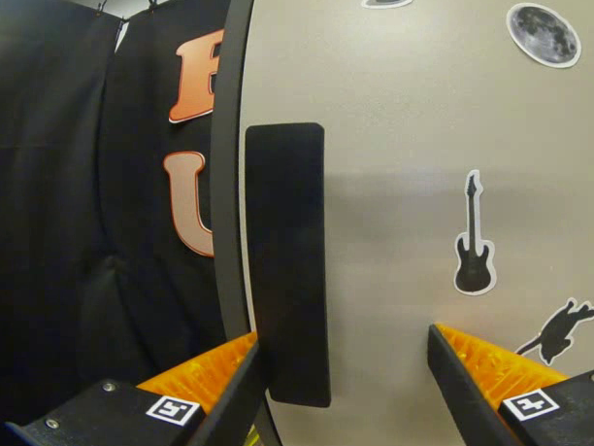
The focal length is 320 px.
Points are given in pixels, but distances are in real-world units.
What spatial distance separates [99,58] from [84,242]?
2.118ft

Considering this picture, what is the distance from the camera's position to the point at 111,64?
0.764 m

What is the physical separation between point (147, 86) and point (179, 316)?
0.685m

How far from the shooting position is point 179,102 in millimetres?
723

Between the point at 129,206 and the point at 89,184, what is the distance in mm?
148

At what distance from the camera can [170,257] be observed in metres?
0.708

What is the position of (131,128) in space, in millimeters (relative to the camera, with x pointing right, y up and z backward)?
(-452, 272, -734)

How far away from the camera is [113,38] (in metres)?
0.764

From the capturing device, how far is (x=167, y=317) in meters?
0.702

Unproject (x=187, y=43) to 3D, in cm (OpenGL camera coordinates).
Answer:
(-33.7, 56.8, -73.2)

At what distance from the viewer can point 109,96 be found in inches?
29.65

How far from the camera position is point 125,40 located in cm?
76.6

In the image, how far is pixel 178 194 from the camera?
28.32 inches

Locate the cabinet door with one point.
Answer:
(485, 208)

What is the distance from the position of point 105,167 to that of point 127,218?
17.9 centimetres
